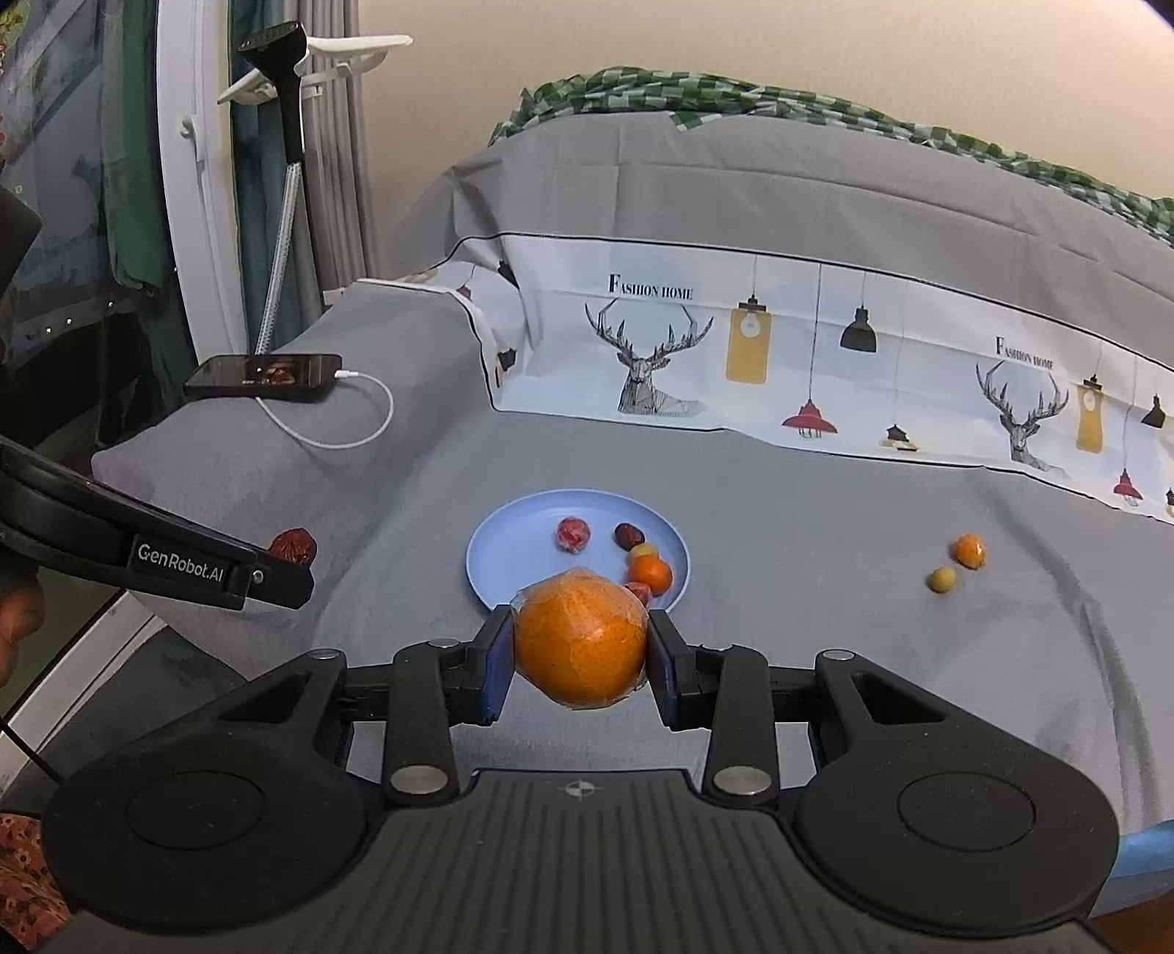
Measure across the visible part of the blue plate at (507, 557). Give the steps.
Actual span ≈ 20.1 cm
Opposite edges: (467, 548), (687, 550)
Apparent span = √((687 - 467)² + (550 - 548)²) = 220 px
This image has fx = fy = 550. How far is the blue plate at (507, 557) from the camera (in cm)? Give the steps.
Depth = focal length × actual span / apparent span = 550 × 20.1 / 220 = 50.2 cm
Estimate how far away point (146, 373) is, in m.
1.32
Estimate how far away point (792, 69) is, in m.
0.68
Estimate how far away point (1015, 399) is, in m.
0.65
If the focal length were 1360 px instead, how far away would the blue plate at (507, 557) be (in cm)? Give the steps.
Depth = focal length × actual span / apparent span = 1360 × 20.1 / 220 = 124.3 cm
